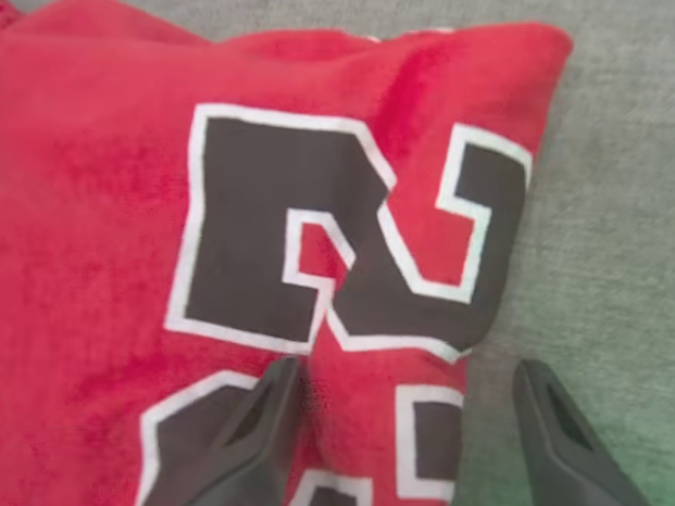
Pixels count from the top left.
- Measure the straight-line distance from the point at column 604, row 505 to the point at column 621, row 153. I need it in cm.
- Roughly 6.6 cm.
- The point at column 222, row 22 or the point at column 463, row 95: which one is farther away from the camera?
- The point at column 222, row 22, by depth.
- Along the viewing direction, how far away is the point at column 674, row 126? I need it in cm.
- 9.7 cm from the camera.
- Distance of the point at column 463, row 95 relative to the point at column 222, row 22? I need it in cm.
- 8.5 cm or so.
- Which one is closer to the lens, the point at column 604, row 505 or the point at column 655, row 367, in this image?
- Looks like the point at column 604, row 505.
- What distance separates the point at column 573, row 292 from the camera? I need it in cm.
- It's roughly 9.6 cm from the lens.
